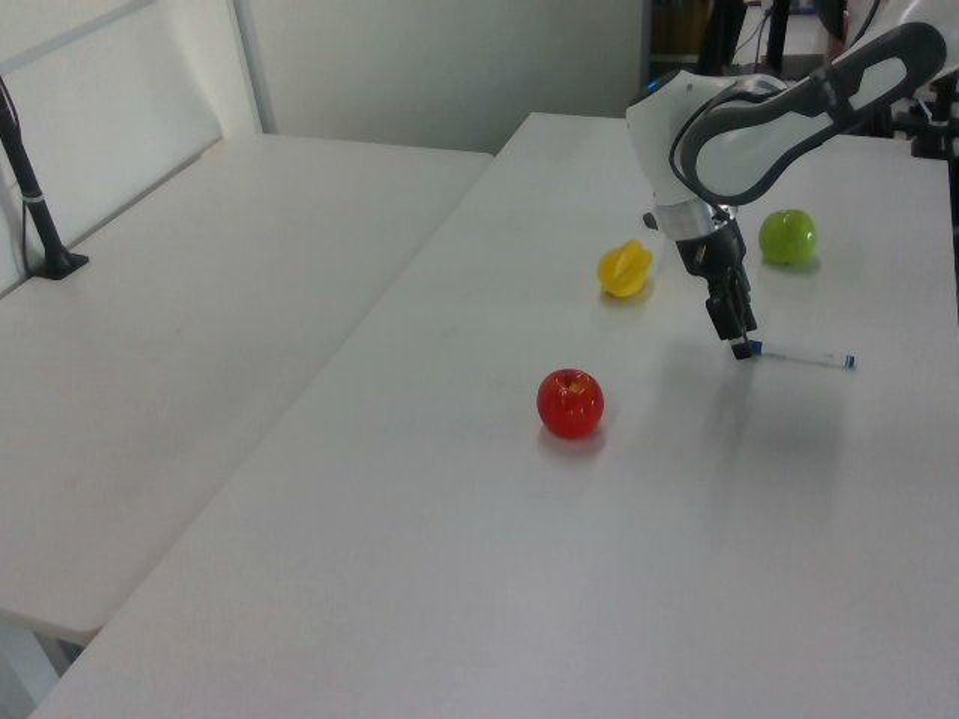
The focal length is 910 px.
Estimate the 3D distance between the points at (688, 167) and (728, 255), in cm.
17.0
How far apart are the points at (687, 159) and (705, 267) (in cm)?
18.0
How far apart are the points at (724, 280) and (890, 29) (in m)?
0.340
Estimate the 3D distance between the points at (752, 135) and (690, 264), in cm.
23.2
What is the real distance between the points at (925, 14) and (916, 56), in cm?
3.8
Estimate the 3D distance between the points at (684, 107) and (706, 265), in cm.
19.1
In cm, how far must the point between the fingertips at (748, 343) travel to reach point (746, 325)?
3.3
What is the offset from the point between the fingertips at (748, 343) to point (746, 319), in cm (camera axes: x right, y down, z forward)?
0.3, -3.1, 1.8
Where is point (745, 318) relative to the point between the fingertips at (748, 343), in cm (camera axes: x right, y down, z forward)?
0.1, -3.3, 1.7
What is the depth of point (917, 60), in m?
0.824
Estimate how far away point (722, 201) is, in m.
0.951
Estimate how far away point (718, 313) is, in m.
1.079
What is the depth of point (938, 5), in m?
0.819
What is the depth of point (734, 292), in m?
1.106
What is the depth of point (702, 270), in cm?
109.0
